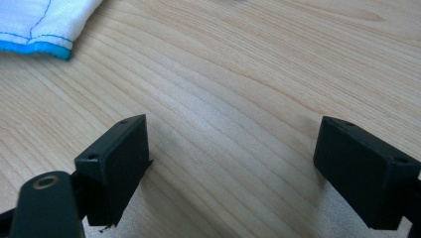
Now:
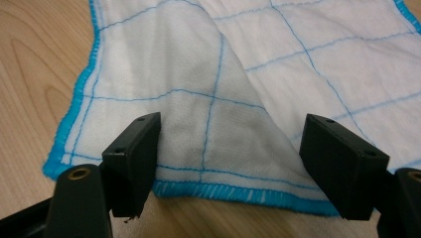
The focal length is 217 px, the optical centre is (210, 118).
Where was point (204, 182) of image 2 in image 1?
moved
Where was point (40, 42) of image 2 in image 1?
out of view
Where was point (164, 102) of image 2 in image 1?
moved
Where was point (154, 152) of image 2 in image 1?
on the gripper
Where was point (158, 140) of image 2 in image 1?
on the gripper
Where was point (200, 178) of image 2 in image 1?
moved
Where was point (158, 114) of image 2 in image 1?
on the gripper
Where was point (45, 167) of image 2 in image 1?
out of view
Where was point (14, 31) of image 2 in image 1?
out of view
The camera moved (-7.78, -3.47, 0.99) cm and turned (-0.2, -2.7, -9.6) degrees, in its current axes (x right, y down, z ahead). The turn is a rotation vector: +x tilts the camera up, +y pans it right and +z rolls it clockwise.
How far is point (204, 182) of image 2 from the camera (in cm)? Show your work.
In image 1: it moved, so can't triangulate
Depth by eye ≈ 9.7 cm
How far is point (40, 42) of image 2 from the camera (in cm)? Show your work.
In image 1: out of view, so can't triangulate
Depth by eye ≈ 13.9 cm
